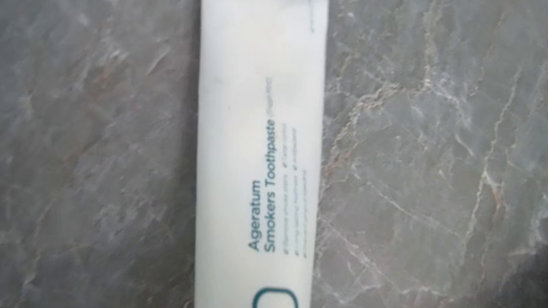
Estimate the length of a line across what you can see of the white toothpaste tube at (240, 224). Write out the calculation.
Physical size ≈ 3.5 cm
Endpoints: (195, 223), (316, 226)
Apparent size = √((316 - 195)² + (226 - 223)²) = 121 px
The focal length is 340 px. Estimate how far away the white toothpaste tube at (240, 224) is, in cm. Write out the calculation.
Depth = focal length × physical size / apparent size = 340 × 3.5 / 121 = 9.8 cm
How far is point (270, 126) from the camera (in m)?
0.096
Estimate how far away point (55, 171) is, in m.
0.091
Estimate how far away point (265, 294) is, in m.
0.084
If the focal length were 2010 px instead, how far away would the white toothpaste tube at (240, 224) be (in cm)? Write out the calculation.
Depth = focal length × physical size / apparent size = 2010 × 3.5 / 121 = 58.1 cm
